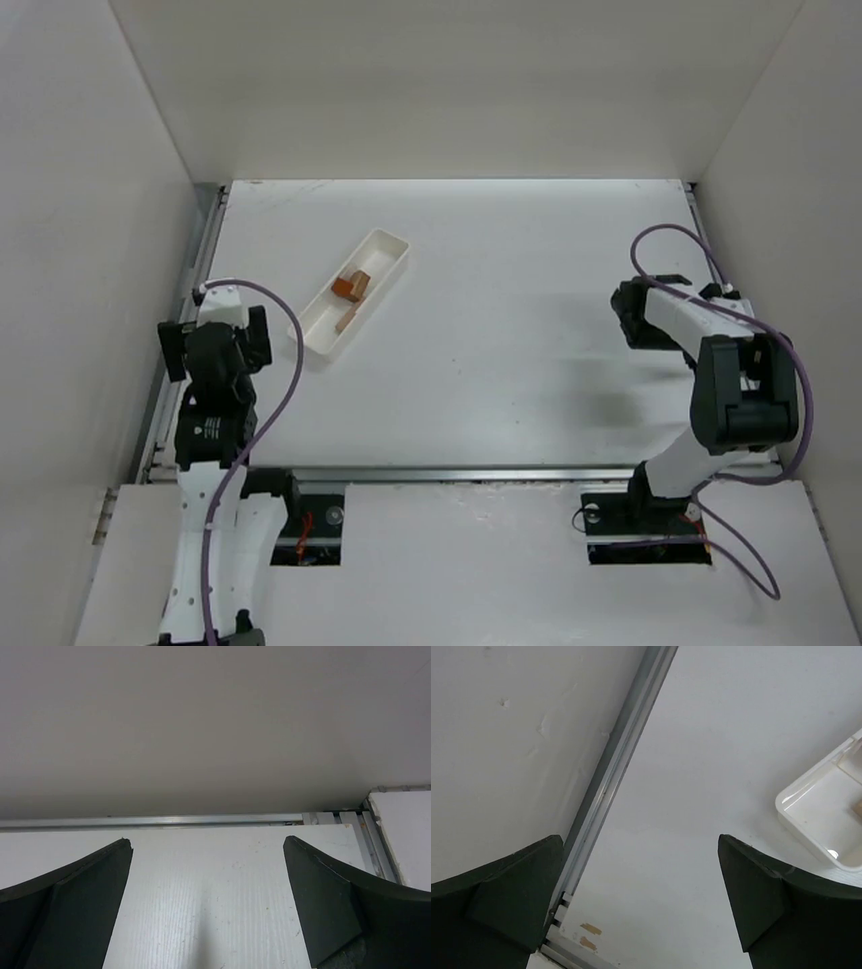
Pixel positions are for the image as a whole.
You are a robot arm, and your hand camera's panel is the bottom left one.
(1) The rail at [168, 820], left of the hand or right of it?
Solution: left
(2) Teleop check — nudging the hand 20cm forward, would it still be short of the rail at [168, 820]? Yes or no?
Solution: No.
